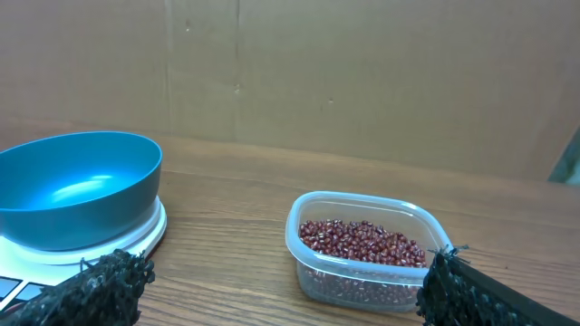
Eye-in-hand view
the scale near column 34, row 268 left-right relation to gripper	Left
the blue scoop axial distance ahead of gripper	24.9 cm
forward reach from fingertips to the scale	13.2 cm
